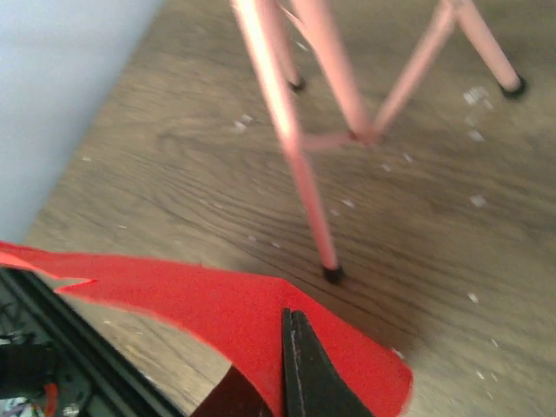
Q: How far back from the lens is the spot at pixel (38, 184)? Report lengths in centimetres.
A: approximately 65.8 cm
Q: Compared with the spot at pixel (483, 294), is the spot at pixel (339, 49) farther from the camera? Write 1 for yes and 0 for no.
A: 0
Q: The spot at pixel (241, 153) or the spot at pixel (114, 41), which one's closer?
A: the spot at pixel (241, 153)
Q: The spot at pixel (178, 219) or the spot at pixel (418, 280): which one is farther away from the camera?
A: the spot at pixel (178, 219)
Q: How far from the spot at pixel (241, 153) is the spot at pixel (418, 280)? Report lengths in centimetres.
A: approximately 26.2 cm
Q: how far is the spot at pixel (38, 184) from the spot at pixel (339, 49) in real life
Report lengths in centimetres.
A: approximately 67.1 cm
